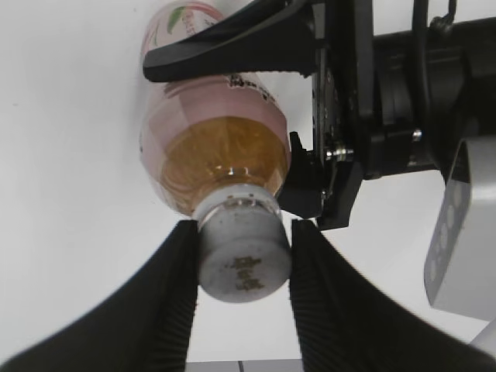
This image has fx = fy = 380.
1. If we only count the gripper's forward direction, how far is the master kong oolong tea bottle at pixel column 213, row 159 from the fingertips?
2.1 cm
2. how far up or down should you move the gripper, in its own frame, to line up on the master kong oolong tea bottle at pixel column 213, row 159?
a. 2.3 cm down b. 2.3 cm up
b
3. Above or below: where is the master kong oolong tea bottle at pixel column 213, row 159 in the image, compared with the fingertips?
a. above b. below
a
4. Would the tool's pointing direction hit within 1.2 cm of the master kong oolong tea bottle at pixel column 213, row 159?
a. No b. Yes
a
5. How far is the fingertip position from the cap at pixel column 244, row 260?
1.6 cm
